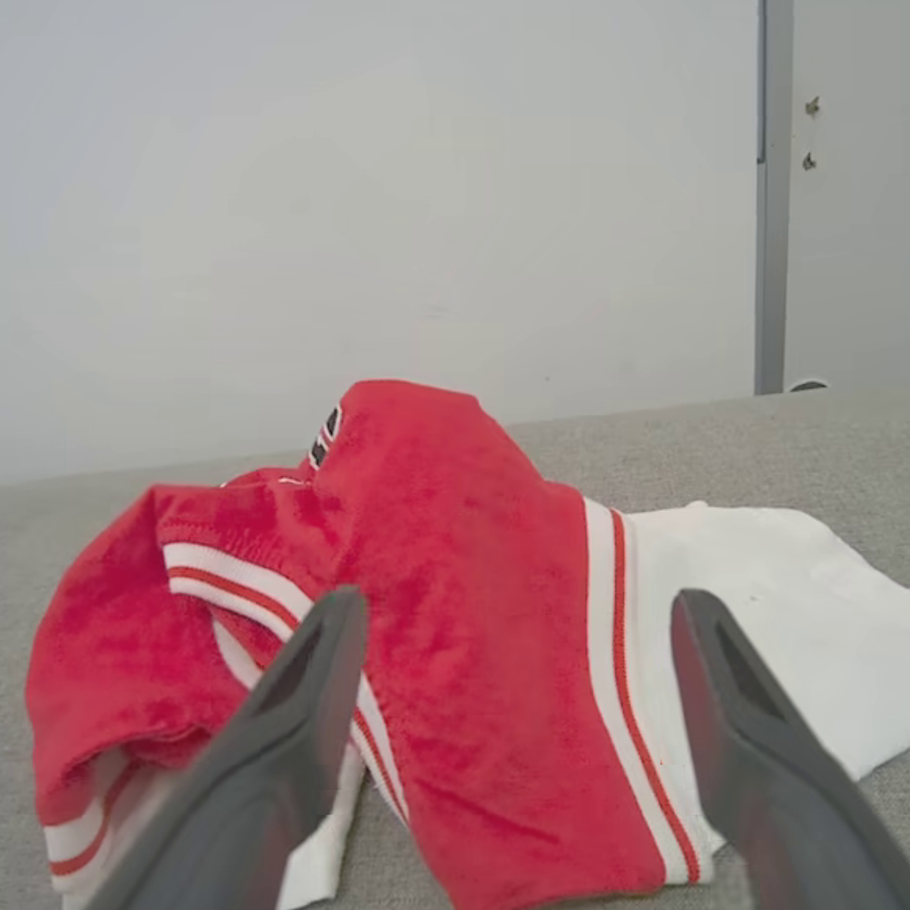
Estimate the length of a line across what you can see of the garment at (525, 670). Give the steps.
Actual span ≈ 11.8 cm
Endpoints: (524, 908), (527, 460)
Apparent span = √((527 - 524)² + (908 - 460)²) = 448 px
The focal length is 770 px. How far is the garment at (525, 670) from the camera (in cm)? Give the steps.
Distance from the camera = focal length · actual span / apparent span = 770 · 11.8 / 448 = 20.3 cm
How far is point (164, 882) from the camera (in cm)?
6.7
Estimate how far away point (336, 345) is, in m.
0.605
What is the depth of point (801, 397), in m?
0.411
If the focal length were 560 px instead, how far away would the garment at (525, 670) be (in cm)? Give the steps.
Distance from the camera = focal length · actual span / apparent span = 560 · 11.8 / 448 = 14.8 cm
